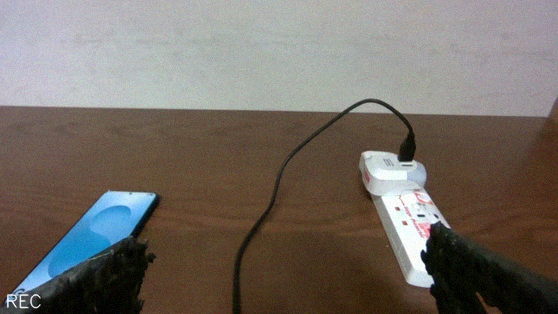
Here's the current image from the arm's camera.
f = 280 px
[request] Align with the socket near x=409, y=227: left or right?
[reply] right
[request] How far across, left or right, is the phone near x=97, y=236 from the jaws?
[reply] 19.7 centimetres left
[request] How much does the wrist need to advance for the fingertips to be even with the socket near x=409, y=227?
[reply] 16.7 centimetres
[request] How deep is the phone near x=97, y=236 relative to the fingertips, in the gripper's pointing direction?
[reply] 16.9 centimetres
